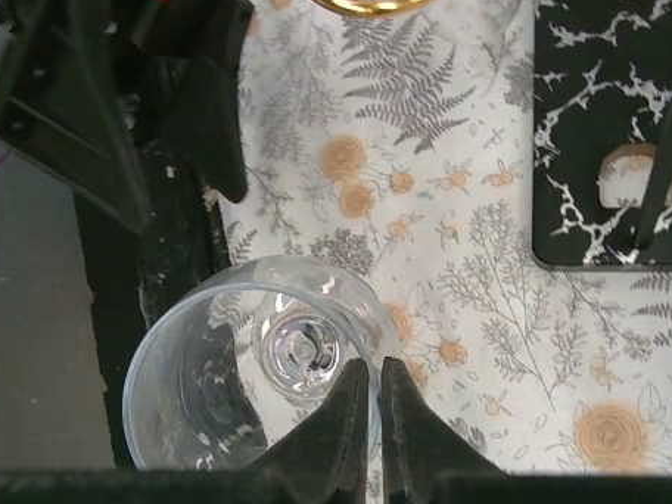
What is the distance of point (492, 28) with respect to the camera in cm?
46.8

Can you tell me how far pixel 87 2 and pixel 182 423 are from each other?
187 mm

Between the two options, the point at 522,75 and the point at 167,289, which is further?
the point at 167,289

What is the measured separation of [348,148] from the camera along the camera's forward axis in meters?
0.482

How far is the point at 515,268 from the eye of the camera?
0.407 meters

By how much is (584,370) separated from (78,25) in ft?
1.129

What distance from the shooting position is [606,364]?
14.49 inches

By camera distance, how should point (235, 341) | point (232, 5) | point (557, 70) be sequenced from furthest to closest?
point (557, 70), point (232, 5), point (235, 341)

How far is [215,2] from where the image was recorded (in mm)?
352

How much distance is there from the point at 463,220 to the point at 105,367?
32.5 centimetres

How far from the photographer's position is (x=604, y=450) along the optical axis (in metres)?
0.353

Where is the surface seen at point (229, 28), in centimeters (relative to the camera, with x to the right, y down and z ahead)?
(-6.2, -13.0, 35.4)

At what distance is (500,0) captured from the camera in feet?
1.551

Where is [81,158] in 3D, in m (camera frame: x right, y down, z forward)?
(-0.121, -0.044, 0.290)

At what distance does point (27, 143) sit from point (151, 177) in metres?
0.258

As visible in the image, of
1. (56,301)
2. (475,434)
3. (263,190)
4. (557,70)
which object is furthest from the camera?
(56,301)

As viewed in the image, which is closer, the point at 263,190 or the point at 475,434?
the point at 475,434

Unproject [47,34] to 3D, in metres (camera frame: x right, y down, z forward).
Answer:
(-0.125, -0.094, 0.269)

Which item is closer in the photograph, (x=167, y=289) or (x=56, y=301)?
(x=167, y=289)

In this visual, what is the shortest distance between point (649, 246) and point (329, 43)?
1.031 ft

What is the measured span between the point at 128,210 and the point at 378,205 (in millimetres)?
215

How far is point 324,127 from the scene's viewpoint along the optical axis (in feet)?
1.624

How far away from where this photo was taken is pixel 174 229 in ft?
1.719
